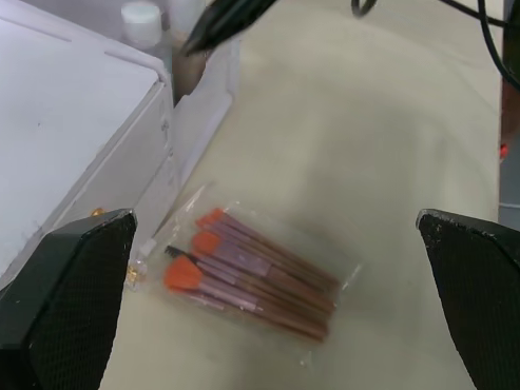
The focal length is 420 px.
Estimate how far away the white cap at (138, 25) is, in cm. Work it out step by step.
True size: about 2.2 cm
Opposite edges: (124, 27), (161, 22)
Size in the image = sqrt((161 - 124)^2 + (27 - 22)^2) = 37 px
Distance from the camera = focal length * true size / size in the image = 420 * 2.2 / 37 = 25.0 cm
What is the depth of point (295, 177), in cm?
32.7
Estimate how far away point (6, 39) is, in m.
0.215
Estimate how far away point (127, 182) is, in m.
0.210
